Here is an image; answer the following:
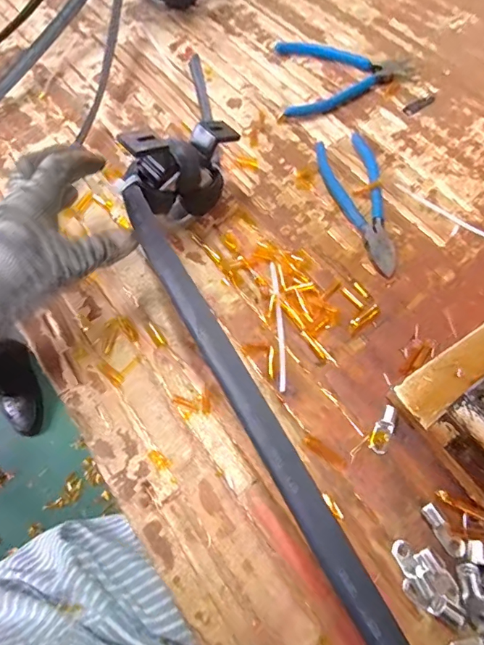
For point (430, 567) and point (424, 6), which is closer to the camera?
point (430, 567)

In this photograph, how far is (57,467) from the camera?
1005 mm

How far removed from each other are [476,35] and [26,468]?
1.101 meters

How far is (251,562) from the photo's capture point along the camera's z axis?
0.273 meters

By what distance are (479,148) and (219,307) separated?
0.287 meters

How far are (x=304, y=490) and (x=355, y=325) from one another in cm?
15.6

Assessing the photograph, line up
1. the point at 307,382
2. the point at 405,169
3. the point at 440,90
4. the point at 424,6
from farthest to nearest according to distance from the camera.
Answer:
1. the point at 424,6
2. the point at 440,90
3. the point at 405,169
4. the point at 307,382

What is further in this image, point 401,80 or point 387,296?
point 401,80

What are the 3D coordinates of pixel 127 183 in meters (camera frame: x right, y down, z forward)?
(-0.087, -0.106, 0.342)

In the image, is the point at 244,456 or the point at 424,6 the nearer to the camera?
the point at 244,456

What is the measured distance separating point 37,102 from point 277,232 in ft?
1.022

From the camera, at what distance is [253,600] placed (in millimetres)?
264

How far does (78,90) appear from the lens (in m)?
0.495

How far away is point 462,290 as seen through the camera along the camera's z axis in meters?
0.351

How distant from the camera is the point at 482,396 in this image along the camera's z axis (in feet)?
0.752

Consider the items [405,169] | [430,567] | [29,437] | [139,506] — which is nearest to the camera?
[430,567]

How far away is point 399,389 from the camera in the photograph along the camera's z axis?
304mm

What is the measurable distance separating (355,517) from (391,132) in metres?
0.351

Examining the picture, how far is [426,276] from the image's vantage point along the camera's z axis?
0.359 metres

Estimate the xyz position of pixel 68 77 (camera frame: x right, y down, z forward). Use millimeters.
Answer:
(-194, -273, 502)

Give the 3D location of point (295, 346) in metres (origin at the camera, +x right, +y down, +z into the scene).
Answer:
(0.041, 0.018, 0.338)

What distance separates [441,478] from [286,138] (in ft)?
1.083

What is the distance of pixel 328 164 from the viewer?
1.383 ft
